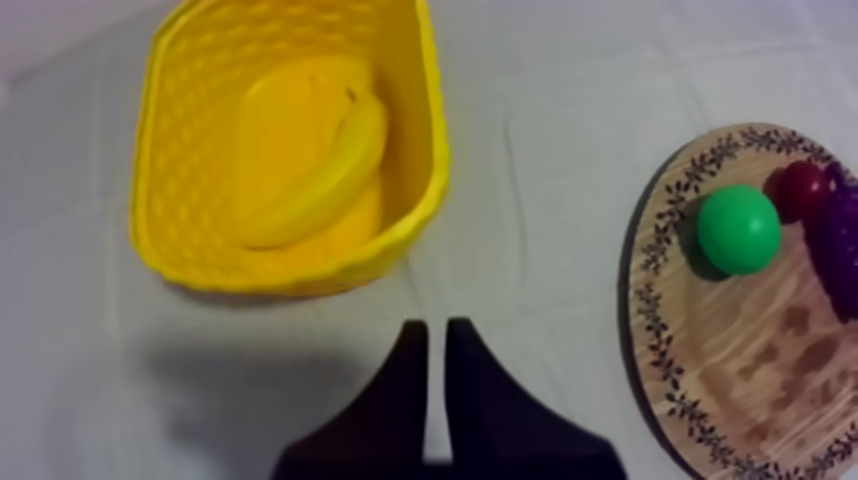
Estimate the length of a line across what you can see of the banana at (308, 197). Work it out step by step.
Actual span ≈ 13.1 cm
Opposite edges: (267, 247), (383, 108)
Span in pixels = √((383 - 267)² + (247 - 108)²) = 181 px
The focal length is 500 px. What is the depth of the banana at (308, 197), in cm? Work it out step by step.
Depth = focal length × actual span / span in pixels = 500 × 13.1 / 181 = 36.2 cm
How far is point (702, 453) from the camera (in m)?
0.302
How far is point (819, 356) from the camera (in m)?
0.319
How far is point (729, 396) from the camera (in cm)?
31.8
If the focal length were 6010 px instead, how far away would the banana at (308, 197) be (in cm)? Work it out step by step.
Depth = focal length × actual span / span in pixels = 6010 × 13.1 / 181 = 435.0 cm
